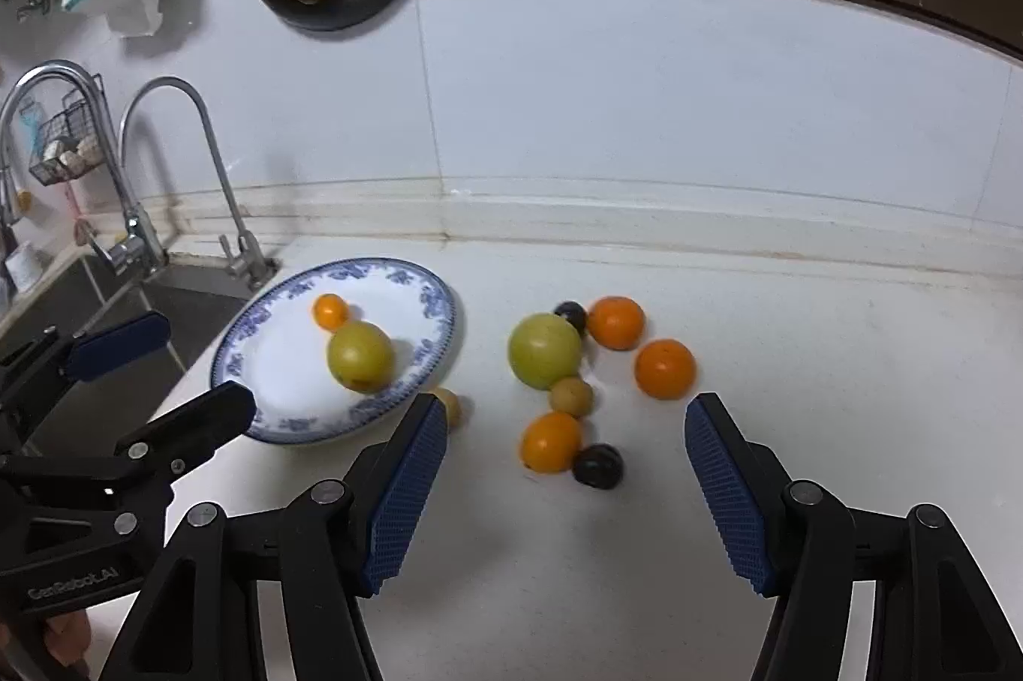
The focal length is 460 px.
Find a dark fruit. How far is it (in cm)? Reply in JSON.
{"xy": [598, 466], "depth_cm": 23.1}
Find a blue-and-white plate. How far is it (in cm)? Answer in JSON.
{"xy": [273, 347], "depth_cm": 33.6}
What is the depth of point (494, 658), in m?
0.16
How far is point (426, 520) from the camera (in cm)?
22.4
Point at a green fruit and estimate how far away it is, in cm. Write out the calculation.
Location: (544, 343)
Endpoints: (511, 367), (577, 331)
Size in pixels = √((577 - 511)² + (367 - 331)²) = 75 px
Physical size ≈ 4.8 cm
Depth = focal length × physical size / size in pixels = 460 × 4.8 / 75 = 29.4 cm
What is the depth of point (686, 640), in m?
0.16
